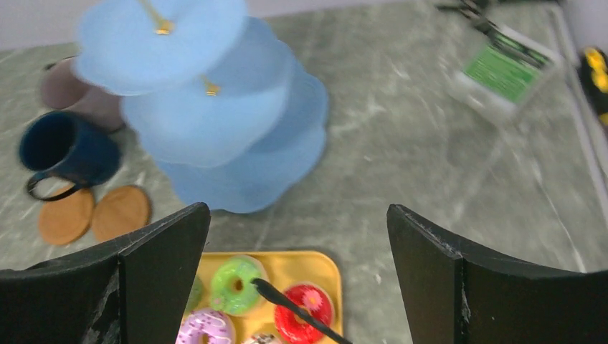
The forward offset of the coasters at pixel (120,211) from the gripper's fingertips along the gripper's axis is 159 millimetres.
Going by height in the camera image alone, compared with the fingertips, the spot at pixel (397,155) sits higher.
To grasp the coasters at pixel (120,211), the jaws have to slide left.
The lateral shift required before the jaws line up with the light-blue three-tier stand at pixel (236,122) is 76 millimetres left.
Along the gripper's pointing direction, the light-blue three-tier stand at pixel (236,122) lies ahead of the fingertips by 184 millimetres.
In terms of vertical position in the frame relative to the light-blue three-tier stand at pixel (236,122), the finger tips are further down.
